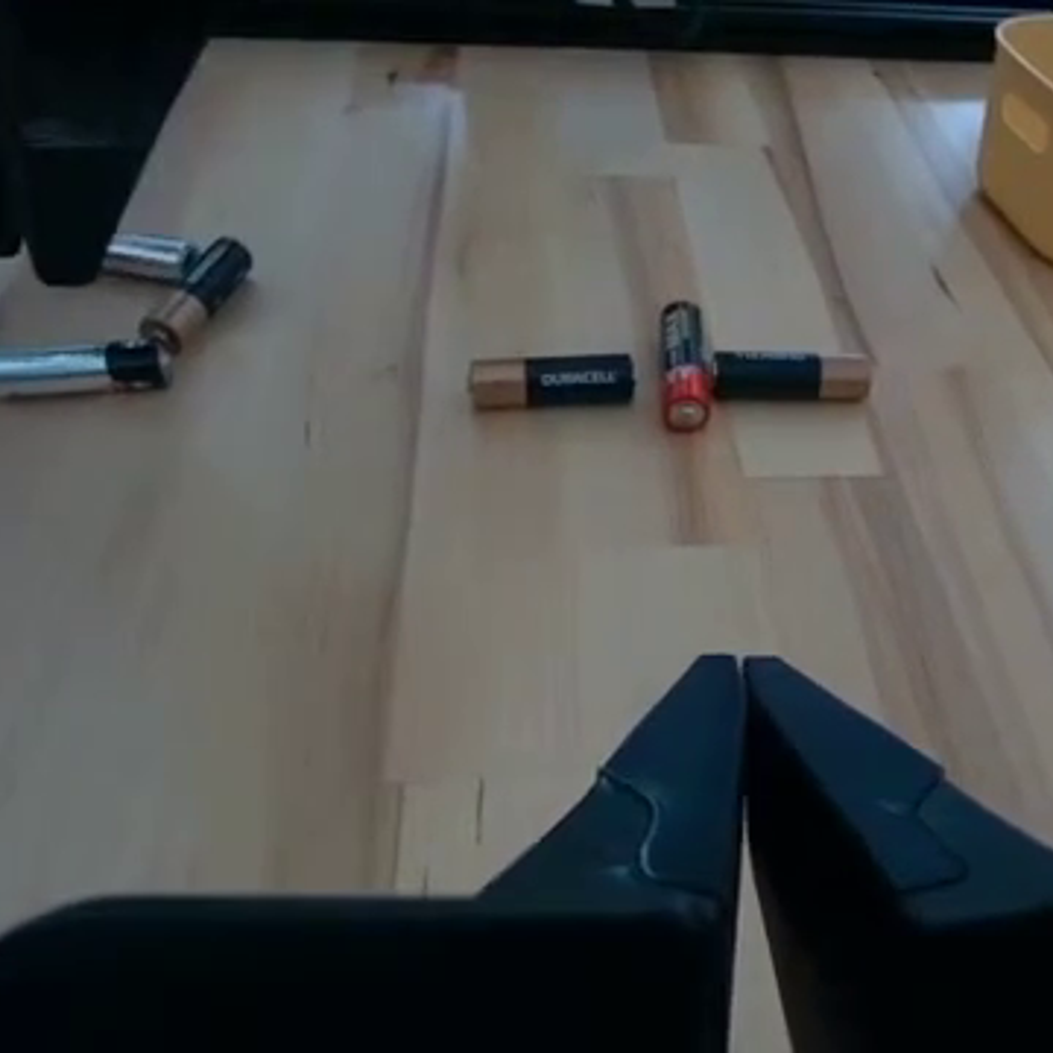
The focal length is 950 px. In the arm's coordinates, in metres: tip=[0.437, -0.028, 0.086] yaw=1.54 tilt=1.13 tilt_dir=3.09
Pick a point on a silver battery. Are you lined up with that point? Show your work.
Silver battery: at (153, 258)
Where the gripper would land if lowered straight down: (670, 986)
Gap right in the image ≈ -0.168 m
Gap up in the image ≈ 0.219 m
Image right, in the arm's axes = (cos(yaw), sin(yaw)) = (cos(1.54), sin(1.54)) = (0.031, 1.000)
Image up, in the arm's axes = (-sin(yaw), cos(yaw)) = (-1.000, 0.031)
Move = gap right × image right + gap up × image up = -0.168 × (0.031, 1.000) + 0.219 × (-1.000, 0.031) = (-0.224, -0.161) m
Target = tip + move = (0.437, -0.028) + (-0.224, -0.161) = (0.213, -0.189) m
Distance to move = √((-0.224)² + (-0.161)²) = 0.276 m
Lined up (within 0.02 m)? 0.276 ≥ 0.02, so no
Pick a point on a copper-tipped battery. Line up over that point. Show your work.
Copper-tipped battery: at (174, 323)
Where the gripper would land if lowered straight down: (670, 986)
Gap right in the image ≈ -0.149 m
Gap up in the image ≈ 0.183 m
Image right, in the arm's axes = (cos(yaw), sin(yaw)) = (cos(1.54), sin(1.54)) = (0.031, 1.000)
Image up, in the arm's axes = (-sin(yaw), cos(yaw)) = (-1.000, 0.031)
Move = gap right × image right + gap up × image up = -0.149 × (0.031, 1.000) + 0.183 × (-1.000, 0.031) = (-0.188, -0.143) m
Target = tip + move = (0.437, -0.028) + (-0.188, -0.143) = (0.249, -0.171) m
Distance to move = √((-0.188)² + (-0.143)²) = 0.236 m
Lined up to begin with (within 0.02 m)? 0.236 ≥ 0.02, so no
